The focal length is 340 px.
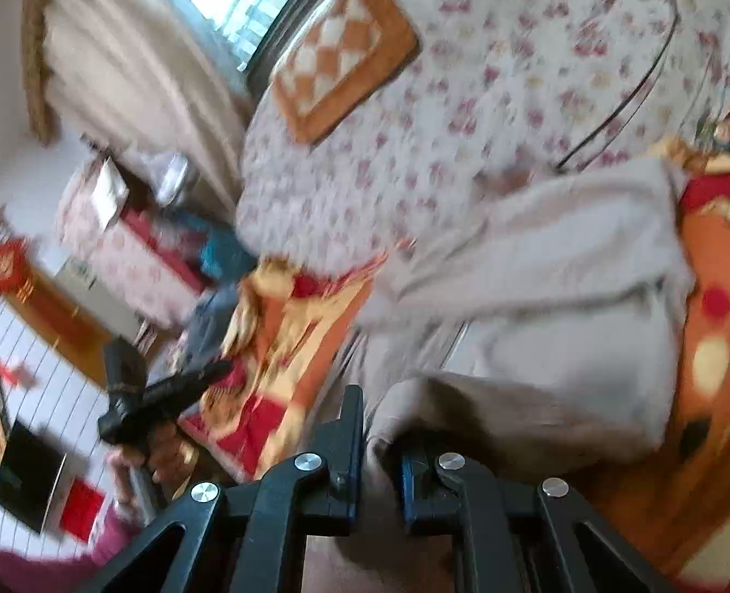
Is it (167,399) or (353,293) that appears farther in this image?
(353,293)

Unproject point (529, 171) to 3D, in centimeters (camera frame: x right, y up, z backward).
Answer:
(22.8, 17.7, -40.8)

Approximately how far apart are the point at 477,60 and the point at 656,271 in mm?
436

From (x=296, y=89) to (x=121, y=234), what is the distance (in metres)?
1.323

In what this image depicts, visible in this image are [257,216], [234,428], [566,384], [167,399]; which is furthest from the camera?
[257,216]

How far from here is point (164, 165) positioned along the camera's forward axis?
1.201 metres

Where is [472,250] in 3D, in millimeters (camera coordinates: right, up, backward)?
(126, 54, -379)

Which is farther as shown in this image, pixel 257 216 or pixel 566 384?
pixel 257 216

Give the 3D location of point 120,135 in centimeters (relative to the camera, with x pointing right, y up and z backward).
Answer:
(-123.3, 82.4, -121.8)

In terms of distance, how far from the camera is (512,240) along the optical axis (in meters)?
0.336

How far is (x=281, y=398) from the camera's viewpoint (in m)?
0.560

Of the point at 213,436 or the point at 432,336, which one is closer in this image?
the point at 432,336

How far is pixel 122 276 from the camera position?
152.5 centimetres

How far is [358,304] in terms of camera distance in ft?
2.084

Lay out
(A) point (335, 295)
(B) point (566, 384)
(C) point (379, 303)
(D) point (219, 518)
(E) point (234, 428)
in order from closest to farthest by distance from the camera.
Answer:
(D) point (219, 518) < (B) point (566, 384) < (C) point (379, 303) < (E) point (234, 428) < (A) point (335, 295)

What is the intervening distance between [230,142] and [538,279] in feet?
3.609

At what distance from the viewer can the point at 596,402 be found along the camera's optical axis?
16.9cm

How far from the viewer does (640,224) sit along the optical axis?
0.651 ft

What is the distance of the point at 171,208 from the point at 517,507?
63.24 inches

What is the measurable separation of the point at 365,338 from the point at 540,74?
0.467m

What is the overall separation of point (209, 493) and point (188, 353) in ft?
2.967

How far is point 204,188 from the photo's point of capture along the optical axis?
1.363m

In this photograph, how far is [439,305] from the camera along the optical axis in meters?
0.368
